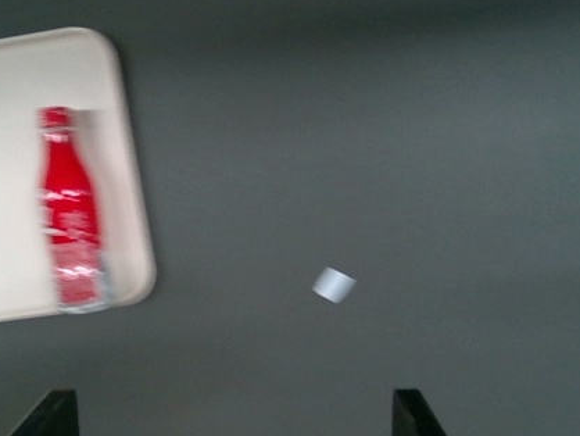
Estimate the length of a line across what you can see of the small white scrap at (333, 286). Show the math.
True size ≈ 3.5 cm
Endpoints: (317, 276), (347, 294)
Size in pixels = √((347 - 317)² + (294 - 276)²) = 35 px
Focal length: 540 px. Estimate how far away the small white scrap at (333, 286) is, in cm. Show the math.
Depth = focal length · true size / size in pixels = 540 · 3.5 / 35 = 54.0 cm
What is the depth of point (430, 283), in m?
0.534
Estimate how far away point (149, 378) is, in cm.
55.2
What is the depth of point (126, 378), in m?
0.553
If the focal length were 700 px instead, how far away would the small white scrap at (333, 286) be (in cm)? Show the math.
Depth = focal length · true size / size in pixels = 700 · 3.5 / 35 = 70.0 cm
